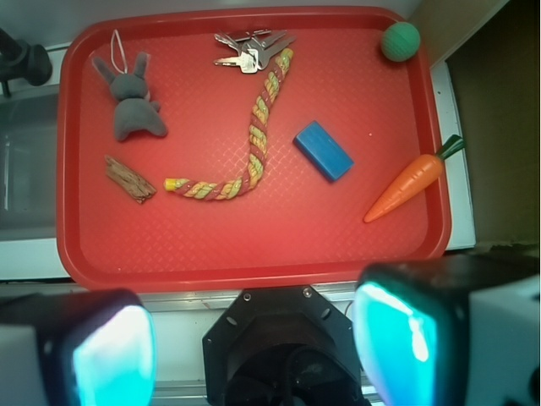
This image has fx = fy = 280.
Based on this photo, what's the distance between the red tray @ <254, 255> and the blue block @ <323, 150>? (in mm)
about 139 mm
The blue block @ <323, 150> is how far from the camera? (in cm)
about 31.1 cm
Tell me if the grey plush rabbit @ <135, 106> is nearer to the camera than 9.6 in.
no
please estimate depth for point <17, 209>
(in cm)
about 32.7 cm
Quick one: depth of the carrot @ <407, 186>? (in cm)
about 30.6 cm
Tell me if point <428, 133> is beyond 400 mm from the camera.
no
